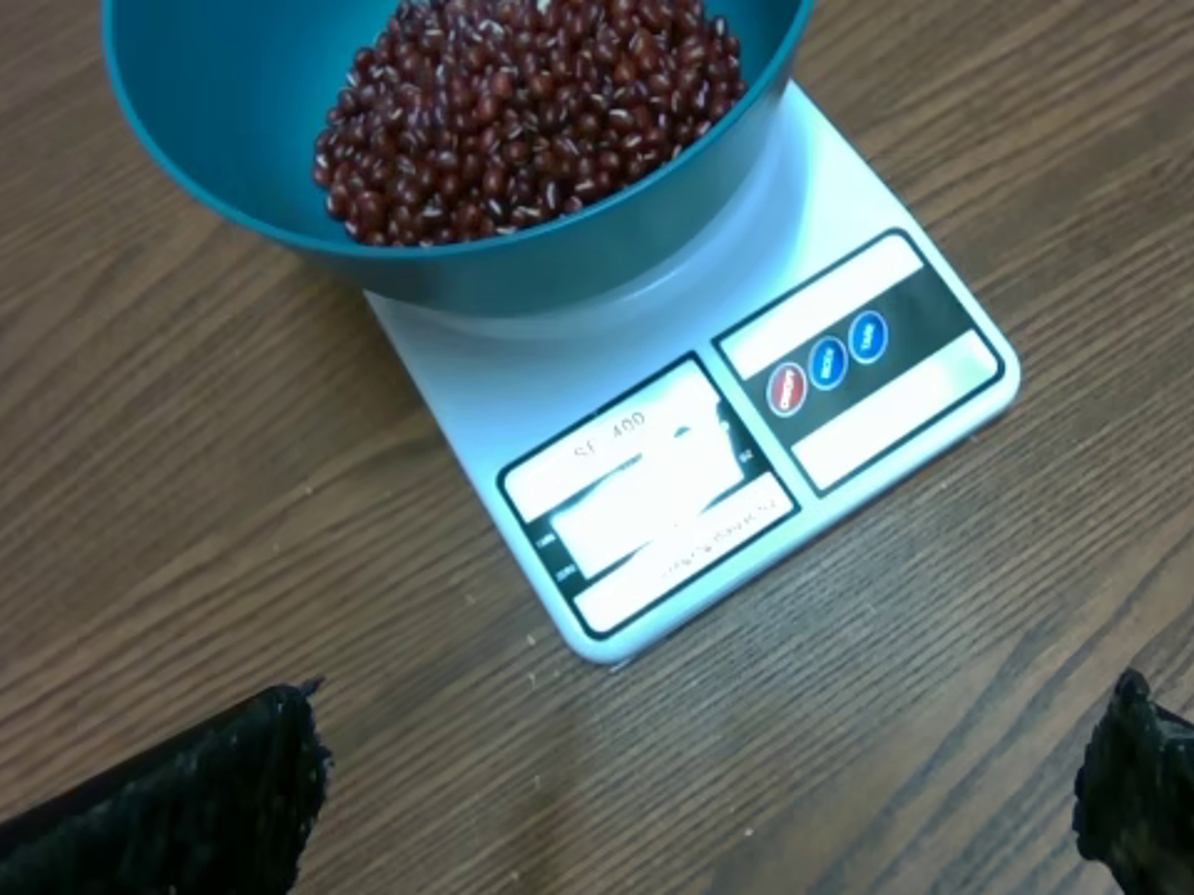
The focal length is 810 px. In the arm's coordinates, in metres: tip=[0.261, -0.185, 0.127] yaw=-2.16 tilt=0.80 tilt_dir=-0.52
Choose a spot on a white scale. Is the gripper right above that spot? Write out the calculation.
White scale: at (682, 418)
Where the gripper would land: (747, 738)
Error right in the picture ≈ -0.018 m
Error up in the picture ≈ 0.087 m
Picture right, in the arm's axes = (cos(yaw), sin(yaw)) = (cos(-2.16), sin(-2.16)) = (-0.556, -0.831)
Picture up, in the arm's axes = (-sin(yaw), cos(yaw)) = (0.831, -0.556)
Move = error right × picture right + error up × picture up = -0.018 × (-0.556, -0.831) + 0.087 × (0.831, -0.556) = (0.082, -0.033) m
Goal = tip + move = (0.261, -0.185) + (0.082, -0.033) = (0.343, -0.218) m
Distance to move = √(0.082² + (-0.033)²) = 0.088 m
Lined up (within 0.02 m)? 0.088 ≥ 0.02, so no
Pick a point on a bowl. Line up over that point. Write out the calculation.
Bowl: at (230, 65)
Where the gripper would land: (747, 738)
Error right in the picture ≈ -0.134 m
Error up in the picture ≈ 0.167 m
Picture right, in the arm's axes = (cos(yaw), sin(yaw)) = (cos(-2.16), sin(-2.16)) = (-0.556, -0.831)
Picture up, in the arm's axes = (-sin(yaw), cos(yaw)) = (0.831, -0.556)
Move = error right × picture right + error up × picture up = -0.134 × (-0.556, -0.831) + 0.167 × (0.831, -0.556) = (0.213, 0.019) m
Goal = tip + move = (0.261, -0.185) + (0.213, 0.019) = (0.474, -0.166) m
Distance to move = √(0.213² + 0.019²) = 0.214 m
Already lined up (within 0.02 m)? 0.214 ≥ 0.02, so no
